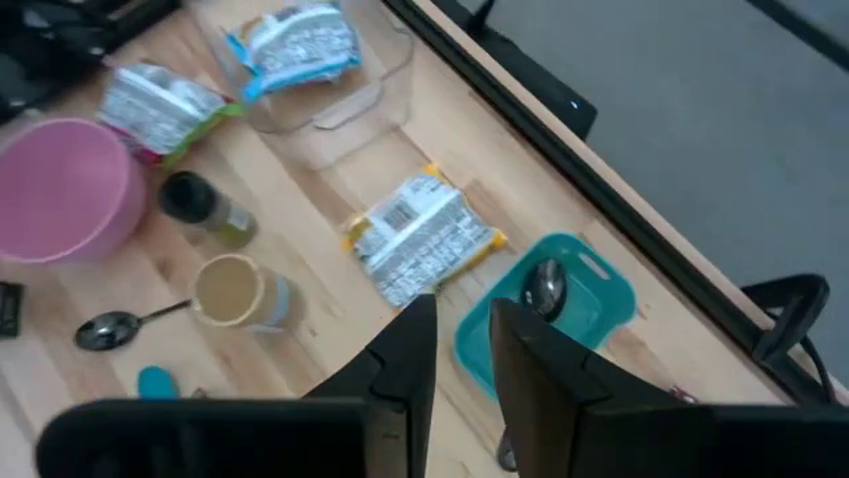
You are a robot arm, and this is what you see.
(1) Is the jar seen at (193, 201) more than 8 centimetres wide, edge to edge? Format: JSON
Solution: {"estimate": false}
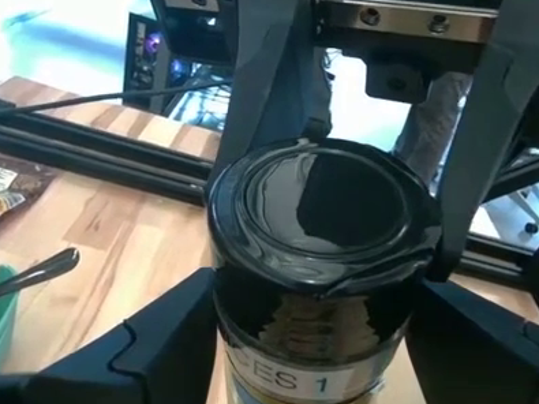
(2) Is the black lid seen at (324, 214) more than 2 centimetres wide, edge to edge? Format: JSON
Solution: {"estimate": true}
